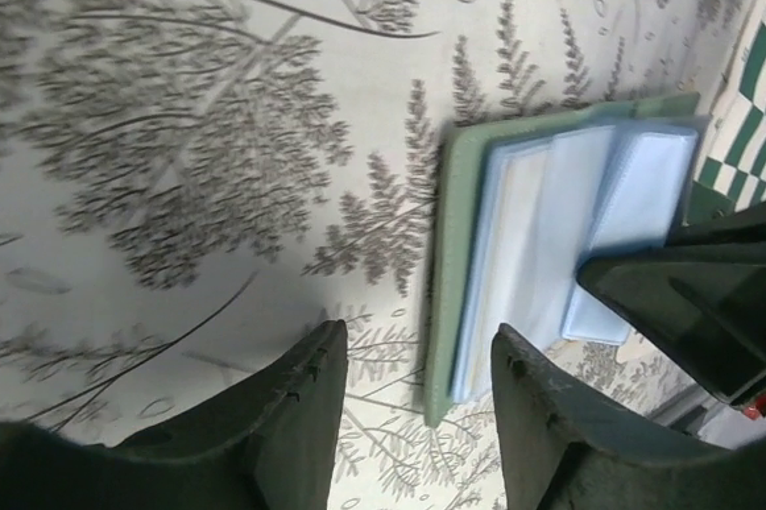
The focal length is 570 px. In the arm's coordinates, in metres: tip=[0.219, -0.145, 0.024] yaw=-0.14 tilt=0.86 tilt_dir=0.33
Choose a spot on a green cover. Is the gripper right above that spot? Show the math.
Green cover: pixel (472, 139)
Spot straight below the gripper: (372, 308)
Error right in the picture: about 0.037 m
Error up in the picture: about 0.042 m
Picture right, in the arm's axes = (cos(yaw), sin(yaw)) = (cos(-0.14), sin(-0.14)) = (0.990, -0.140)
Picture up, in the arm's axes = (-sin(yaw), cos(yaw)) = (0.140, 0.990)
Move = error right * picture right + error up * picture up = 0.037 * (0.990, -0.140) + 0.042 * (0.140, 0.990) = (0.043, 0.036) m
Target = tip + move = (0.219, -0.145) + (0.043, 0.036) = (0.262, -0.109) m
Distance to move = sqrt(0.043^2 + 0.036^2) = 0.056 m
Lined up (within 0.02 m)? 0.056 >= 0.02, so no
